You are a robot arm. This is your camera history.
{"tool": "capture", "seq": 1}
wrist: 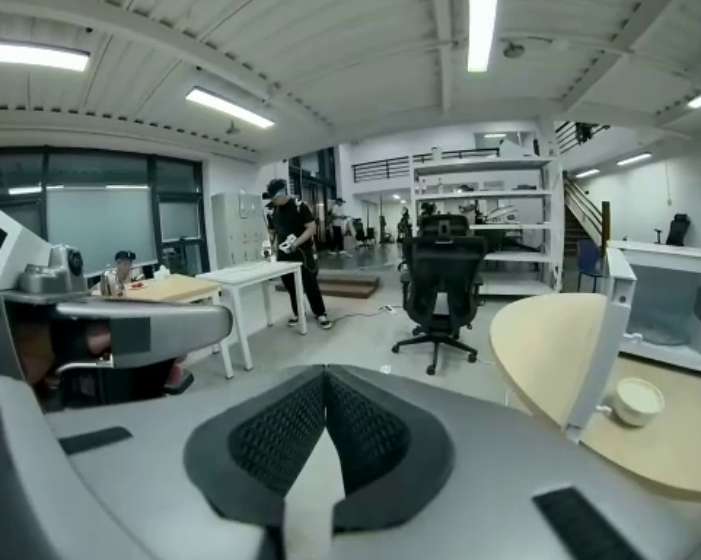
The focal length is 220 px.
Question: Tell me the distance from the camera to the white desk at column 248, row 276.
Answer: Approximately 1.64m.

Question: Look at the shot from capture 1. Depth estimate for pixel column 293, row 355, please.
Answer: Approximately 1.91m.

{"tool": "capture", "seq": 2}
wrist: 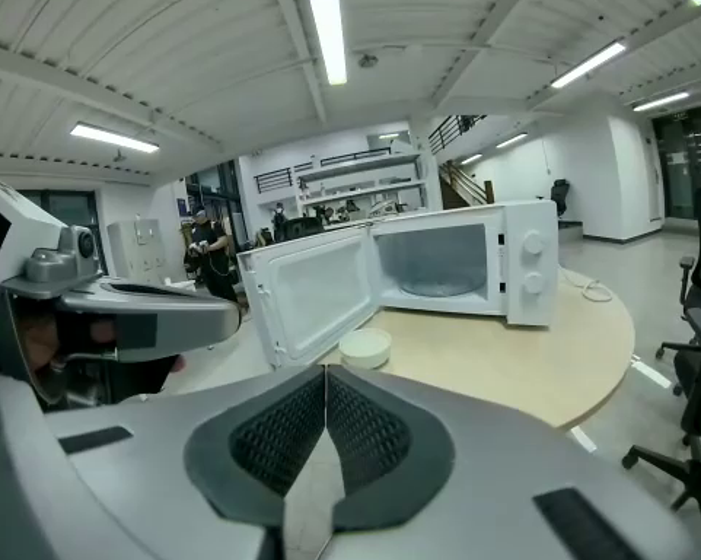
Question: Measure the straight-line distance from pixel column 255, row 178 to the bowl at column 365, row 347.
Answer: Approximately 5.72m.

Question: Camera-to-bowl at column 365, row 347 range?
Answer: Approximately 0.42m.

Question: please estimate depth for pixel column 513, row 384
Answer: Approximately 0.30m.

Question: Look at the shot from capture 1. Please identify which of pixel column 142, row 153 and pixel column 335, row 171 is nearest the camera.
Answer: Pixel column 142, row 153.

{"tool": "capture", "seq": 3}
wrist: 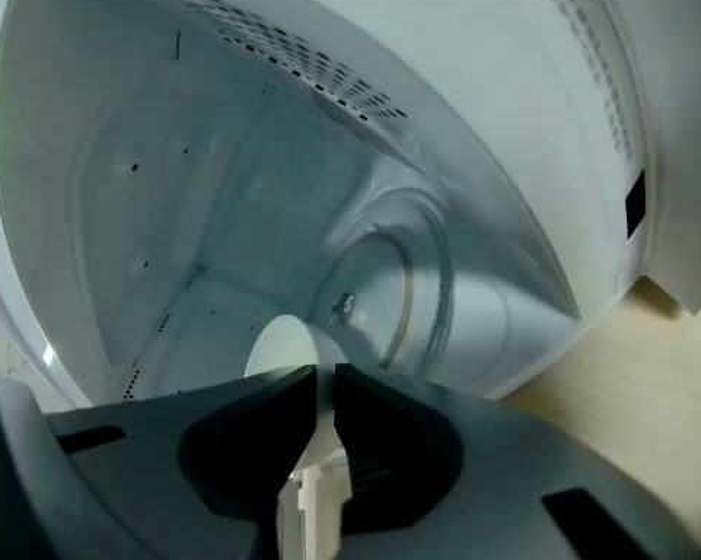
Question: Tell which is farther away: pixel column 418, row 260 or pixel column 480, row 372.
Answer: Pixel column 418, row 260.

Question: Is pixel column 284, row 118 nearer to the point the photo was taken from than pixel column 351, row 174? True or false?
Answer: True.

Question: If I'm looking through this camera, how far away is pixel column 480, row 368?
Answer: Approximately 0.10m.

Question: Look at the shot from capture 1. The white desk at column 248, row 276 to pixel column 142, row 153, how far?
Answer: Approximately 3.15m.

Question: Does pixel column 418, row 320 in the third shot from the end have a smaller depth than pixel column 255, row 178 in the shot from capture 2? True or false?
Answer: True.

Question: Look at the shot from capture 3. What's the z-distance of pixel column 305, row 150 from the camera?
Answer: Approximately 0.24m.

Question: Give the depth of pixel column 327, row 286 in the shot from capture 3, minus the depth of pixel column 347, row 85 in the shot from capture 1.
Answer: -1.85m.

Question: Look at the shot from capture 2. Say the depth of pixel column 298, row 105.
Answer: Approximately 2.58m.

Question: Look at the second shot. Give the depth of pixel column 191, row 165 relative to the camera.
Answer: Approximately 3.18m.

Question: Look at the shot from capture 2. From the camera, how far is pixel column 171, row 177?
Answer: Approximately 3.23m.

